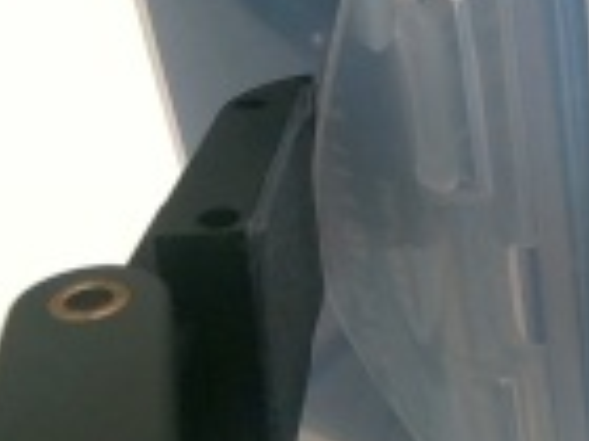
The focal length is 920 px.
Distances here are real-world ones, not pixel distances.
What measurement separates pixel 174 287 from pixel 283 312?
0.01m

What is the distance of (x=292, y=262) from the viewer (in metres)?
0.10

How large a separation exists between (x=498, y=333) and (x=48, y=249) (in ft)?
1.14

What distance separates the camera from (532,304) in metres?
0.12

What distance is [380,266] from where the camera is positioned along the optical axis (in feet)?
0.45

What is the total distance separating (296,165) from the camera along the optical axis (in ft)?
0.33

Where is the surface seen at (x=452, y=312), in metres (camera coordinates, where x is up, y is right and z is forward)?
(-0.013, 0.023, 0.130)

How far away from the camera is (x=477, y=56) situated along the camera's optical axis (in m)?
0.10

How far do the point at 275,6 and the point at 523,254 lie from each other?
2.08 inches

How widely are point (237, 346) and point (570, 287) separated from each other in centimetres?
4.9

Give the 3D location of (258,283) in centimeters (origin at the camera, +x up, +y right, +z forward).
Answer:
(-0.6, -0.3, 8.4)

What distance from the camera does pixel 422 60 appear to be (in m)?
0.11

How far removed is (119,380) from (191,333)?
15mm

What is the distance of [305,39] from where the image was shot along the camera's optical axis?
0.14 metres

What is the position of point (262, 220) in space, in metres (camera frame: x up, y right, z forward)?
(0.000, -0.003, 0.086)

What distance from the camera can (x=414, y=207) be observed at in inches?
4.92

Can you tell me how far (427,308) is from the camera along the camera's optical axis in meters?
0.13
